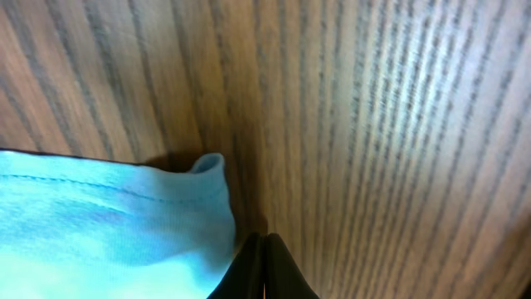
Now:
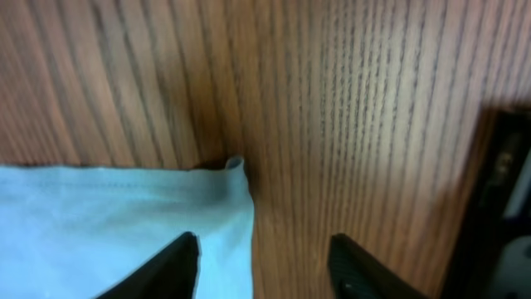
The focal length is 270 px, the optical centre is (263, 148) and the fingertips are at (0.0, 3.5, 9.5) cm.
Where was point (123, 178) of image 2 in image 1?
[43, 168]
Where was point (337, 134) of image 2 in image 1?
[377, 119]
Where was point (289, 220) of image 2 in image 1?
[297, 240]
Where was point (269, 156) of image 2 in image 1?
[270, 149]
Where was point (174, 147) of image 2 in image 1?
[127, 129]
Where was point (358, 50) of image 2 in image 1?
out of view
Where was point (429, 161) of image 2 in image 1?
[516, 166]
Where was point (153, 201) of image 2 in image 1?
[87, 205]
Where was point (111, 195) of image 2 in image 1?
[27, 191]
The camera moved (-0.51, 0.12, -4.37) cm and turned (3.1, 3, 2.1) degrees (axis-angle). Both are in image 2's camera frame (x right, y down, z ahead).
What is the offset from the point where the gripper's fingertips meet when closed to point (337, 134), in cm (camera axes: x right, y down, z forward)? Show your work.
Match in image 1: (377, 119)
Lens distortion: small
Without the rotation = (377, 119) rotated by (-3.1, -3, -2.1) degrees = (359, 130)
Shift in x = 359 − 337 = 22 px
Pixels from centre = 359 − 263 = 96 px
Depth = (focal length × move right − pixels from centre × move ahead) / shift = (270 × (-0.51) − 96 × (-4.37)) / 22 = (-137.7 − (-419.52)) / 22 = 281.82 / 22 = 12.8 cm
Right of the camera = (x − centre x) × depth / focal length = (337 − 263) × 12.8 / 270 = 3.5 cm
Down from the camera = (y − centre y) × depth / focal length = (134 − 148) × 12.8 / 270 = -0.7 cm
From the fingertips = (right, down, depth) − fingertips = (3.5, -0.7, 12.8) − (0.0, 3.5, 9.5) = (3.5, -4.2, 3.3) cm
Would the fingertips close on that exact spot? no
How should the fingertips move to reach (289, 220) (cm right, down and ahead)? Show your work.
Match in image 1: (297, 240)
Lens distortion: small
Without the rotation = (297, 240) rotated by (-3.1, -3, -2.1) degrees = (287, 255)
Shift in y = 255 − 220 = 35 px
Pixels from centre = 255 − 148 = 107 px
Depth = (focal length × move down − pixels from centre × move ahead) / shift = (270 × 0.12 − 107 × (-4.37)) / 35 = (32.4 − (-467.59)) / 35 = 499.99 / 35 = 14.3 cm
Right of the camera = (x − centre x) × depth / focal length = (289 − 263) × 14.3 / 270 = 1.4 cm
Down from the camera = (y − centre y) × depth / focal length = (220 − 148) × 14.3 / 270 = 3.8 cm
From the fingertips = (right, down, depth) − fingertips = (1.4, 3.8, 14.3) − (0.0, 3.5, 9.5) = (1.4, 0.3, 4.8) cm
Would the fingertips close on that exact spot? no
